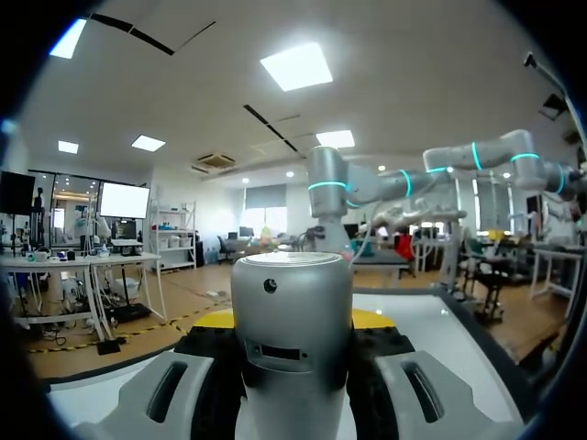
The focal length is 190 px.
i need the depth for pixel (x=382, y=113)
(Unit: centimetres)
222.2
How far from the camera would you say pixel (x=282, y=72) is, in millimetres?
1493
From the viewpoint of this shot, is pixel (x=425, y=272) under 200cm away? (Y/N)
N
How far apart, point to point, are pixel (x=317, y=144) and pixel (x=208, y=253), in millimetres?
4067
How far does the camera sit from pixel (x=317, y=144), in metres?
3.417
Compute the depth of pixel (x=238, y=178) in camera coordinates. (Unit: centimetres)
497.7
